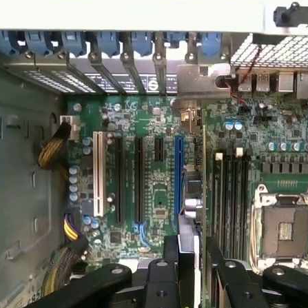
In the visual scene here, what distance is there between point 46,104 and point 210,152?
16.6 centimetres

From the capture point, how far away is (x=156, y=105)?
282mm

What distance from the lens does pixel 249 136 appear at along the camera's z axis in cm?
27.8

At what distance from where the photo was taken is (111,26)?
13.1 centimetres

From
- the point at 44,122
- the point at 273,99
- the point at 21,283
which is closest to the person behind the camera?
the point at 21,283

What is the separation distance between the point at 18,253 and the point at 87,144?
0.384ft

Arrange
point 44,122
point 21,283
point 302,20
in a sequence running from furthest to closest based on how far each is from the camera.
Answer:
point 44,122 > point 21,283 > point 302,20

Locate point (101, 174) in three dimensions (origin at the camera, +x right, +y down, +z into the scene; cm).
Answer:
(-5.2, 2.0, 27.5)

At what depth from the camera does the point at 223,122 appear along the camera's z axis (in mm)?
279

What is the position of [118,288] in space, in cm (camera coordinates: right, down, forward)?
(-1.3, 4.8, 9.5)

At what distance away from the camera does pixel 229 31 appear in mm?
130

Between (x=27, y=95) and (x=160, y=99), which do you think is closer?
(x=27, y=95)

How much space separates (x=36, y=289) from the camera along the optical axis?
0.772 ft

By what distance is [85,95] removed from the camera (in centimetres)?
28.6

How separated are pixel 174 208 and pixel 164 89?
0.399 ft

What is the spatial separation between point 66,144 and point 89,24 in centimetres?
17.4

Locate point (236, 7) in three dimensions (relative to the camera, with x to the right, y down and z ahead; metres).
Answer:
(0.039, -0.070, 0.128)

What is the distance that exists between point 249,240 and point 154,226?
0.10 m

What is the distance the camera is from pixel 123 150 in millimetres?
281

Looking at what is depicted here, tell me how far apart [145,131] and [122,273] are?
0.20 m

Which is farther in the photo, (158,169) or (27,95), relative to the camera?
(158,169)

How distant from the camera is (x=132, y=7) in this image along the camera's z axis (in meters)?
0.13

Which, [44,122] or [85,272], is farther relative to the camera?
[85,272]
